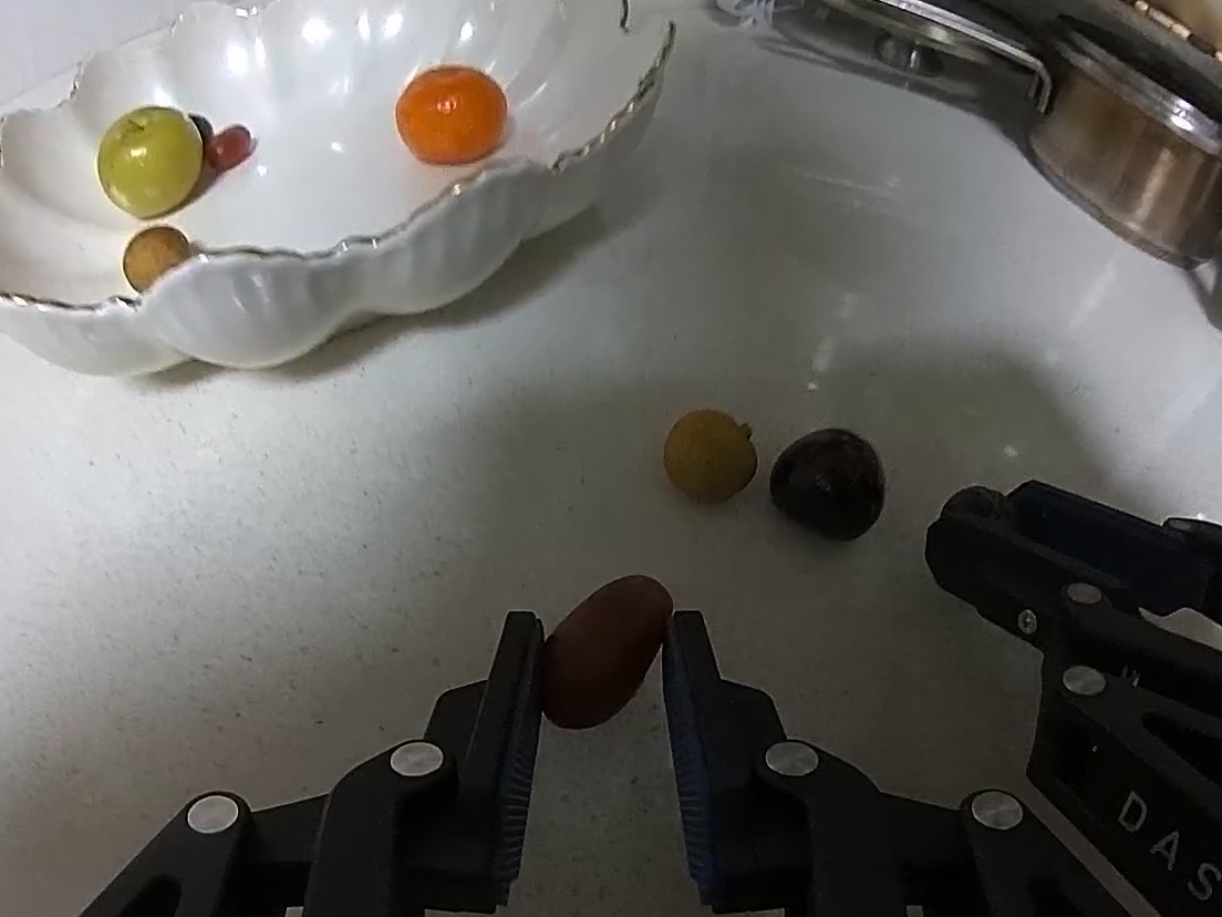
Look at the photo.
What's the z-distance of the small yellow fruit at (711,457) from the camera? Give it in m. Approximately 0.163 m
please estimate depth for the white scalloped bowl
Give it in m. Approximately 0.227 m
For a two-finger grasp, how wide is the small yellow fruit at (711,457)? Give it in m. Approximately 0.023 m
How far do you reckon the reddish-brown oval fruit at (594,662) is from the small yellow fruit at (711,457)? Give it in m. Approximately 0.067 m
